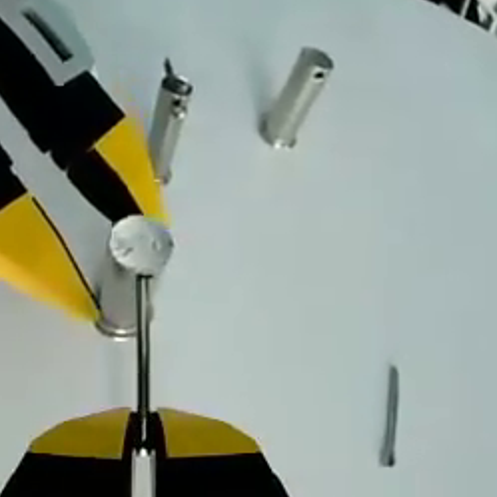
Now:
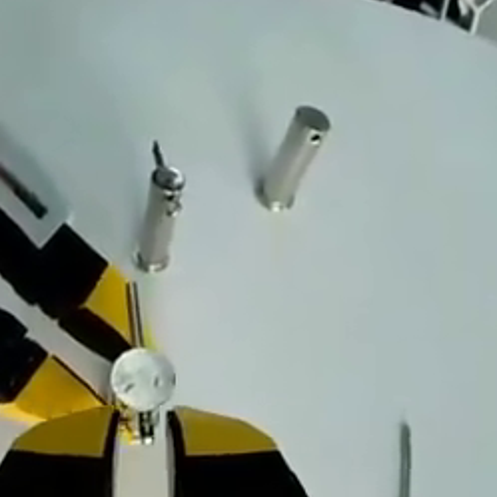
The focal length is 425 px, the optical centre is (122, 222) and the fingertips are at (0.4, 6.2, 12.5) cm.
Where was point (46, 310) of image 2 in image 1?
[57, 158]
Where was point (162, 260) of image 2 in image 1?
[165, 176]
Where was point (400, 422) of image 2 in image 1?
[388, 362]
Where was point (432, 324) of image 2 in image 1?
[423, 276]
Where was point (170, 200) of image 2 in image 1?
[177, 105]
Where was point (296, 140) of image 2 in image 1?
[300, 78]
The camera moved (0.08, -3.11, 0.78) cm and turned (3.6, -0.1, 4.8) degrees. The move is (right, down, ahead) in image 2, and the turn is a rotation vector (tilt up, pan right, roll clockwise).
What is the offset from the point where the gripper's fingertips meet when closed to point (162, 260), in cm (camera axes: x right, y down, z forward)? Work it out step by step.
In image 1: (165, 176)
Lens distortion: small
Without the rotation = (165, 176) rotated by (-3.6, 0.1, -4.8) degrees = (163, 199)
Shift in y = 199 − 260 = -61 px
Pixels from centre = 199 − 222 = -23 px
Depth = (focal length × move down − pixels from centre × move ahead) ÷ shift = (425 × (-3.11) − (-23) × 0.78) ÷ (-61) = (-1321.75 − (-17.94)) ÷ (-61) = -1303.81 ÷ (-61) = 21.4 cm
Right of the camera = (x − centre x) × depth ÷ focal length = (162 − 122) × 21.4 ÷ 425 = 2.0 cm
Down from the camera = (y − centre y) × depth ÷ focal length = (260 − 222) × 21.4 ÷ 425 = 1.9 cm
From the fingertips = (right, down, depth) − fingertips = (2.0, 1.9, 21.4) − (0.4, 6.2, 12.5) = (1.6, -4.3, 8.9) cm
Between the fingers? no
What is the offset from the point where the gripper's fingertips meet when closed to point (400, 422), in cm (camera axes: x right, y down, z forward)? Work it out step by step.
In image 1: (388, 362)
Lens distortion: too large to triangulate
Depth ≈ 16.7 cm
Right of the camera ≈ 14.4 cm
Down from the camera ≈ 10.3 cm
From the fingertips = (right, down, depth) − fingertips = (14.4, 10.3, 16.7) − (0.4, 6.2, 12.5) = (14.0, 4.1, 4.2) cm
Between the fingers? no
